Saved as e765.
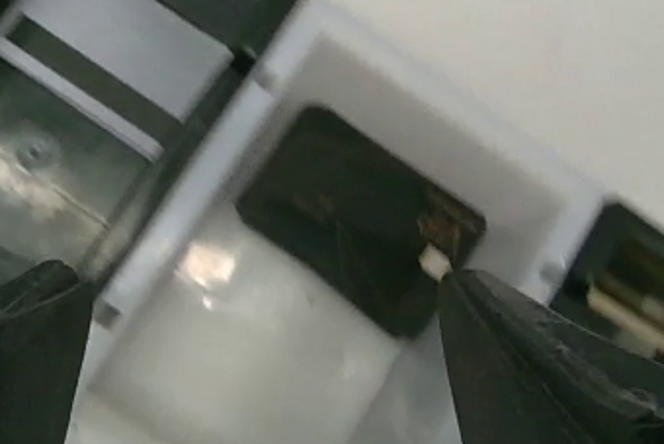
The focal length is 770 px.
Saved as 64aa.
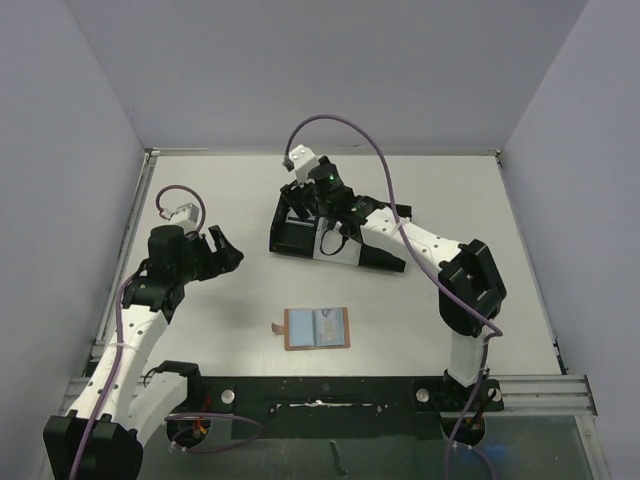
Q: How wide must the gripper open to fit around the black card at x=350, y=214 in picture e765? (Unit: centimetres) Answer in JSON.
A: {"result_cm": 7.5}
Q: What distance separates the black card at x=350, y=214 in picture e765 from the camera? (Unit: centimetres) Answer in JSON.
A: {"result_cm": 31.2}
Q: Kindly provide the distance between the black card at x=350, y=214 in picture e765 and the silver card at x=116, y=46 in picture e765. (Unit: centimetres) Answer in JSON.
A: {"result_cm": 11.9}
